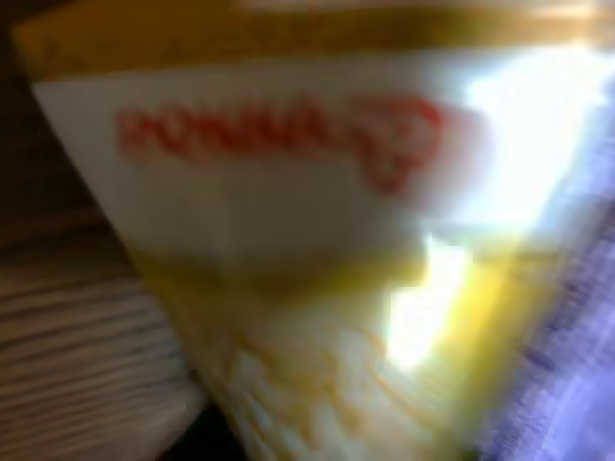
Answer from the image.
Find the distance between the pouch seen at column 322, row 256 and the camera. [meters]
0.068 m
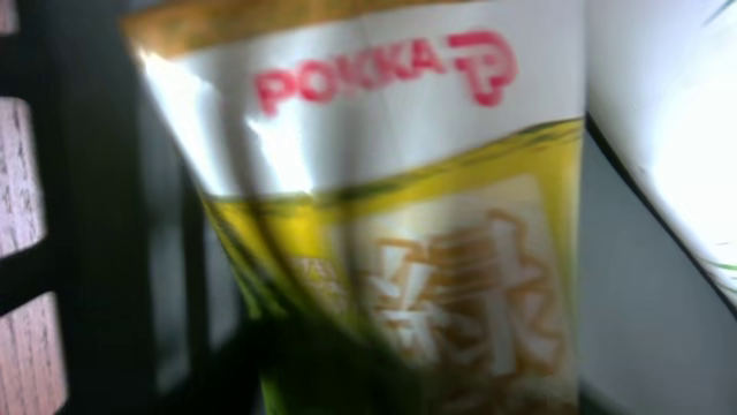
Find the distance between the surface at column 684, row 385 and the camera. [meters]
0.121 m
